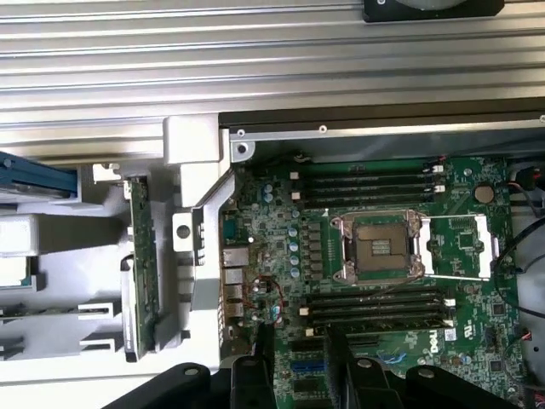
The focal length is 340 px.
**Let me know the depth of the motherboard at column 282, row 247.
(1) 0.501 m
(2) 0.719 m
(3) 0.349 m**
3

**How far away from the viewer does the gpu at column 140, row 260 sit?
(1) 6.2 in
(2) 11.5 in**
2

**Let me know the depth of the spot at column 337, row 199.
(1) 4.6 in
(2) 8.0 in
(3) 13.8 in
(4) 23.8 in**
3

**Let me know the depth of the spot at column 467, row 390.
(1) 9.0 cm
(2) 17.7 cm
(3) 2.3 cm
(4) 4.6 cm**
1

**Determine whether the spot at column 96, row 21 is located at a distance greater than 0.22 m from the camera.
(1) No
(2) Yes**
2

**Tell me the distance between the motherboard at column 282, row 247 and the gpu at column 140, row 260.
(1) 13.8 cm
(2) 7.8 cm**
1

